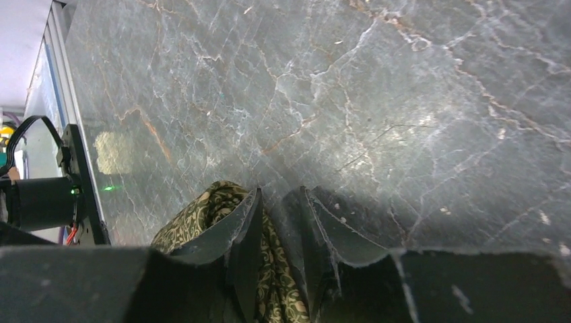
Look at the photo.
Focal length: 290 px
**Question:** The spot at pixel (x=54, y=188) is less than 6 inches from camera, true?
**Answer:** Nope.

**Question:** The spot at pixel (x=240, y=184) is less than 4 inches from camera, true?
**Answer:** Nope.

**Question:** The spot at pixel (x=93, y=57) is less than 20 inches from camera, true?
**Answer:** Yep.

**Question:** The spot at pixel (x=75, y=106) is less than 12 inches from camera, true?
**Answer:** Nope.

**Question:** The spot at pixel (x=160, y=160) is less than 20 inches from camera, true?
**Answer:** Yep.

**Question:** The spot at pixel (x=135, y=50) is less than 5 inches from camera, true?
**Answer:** Nope.

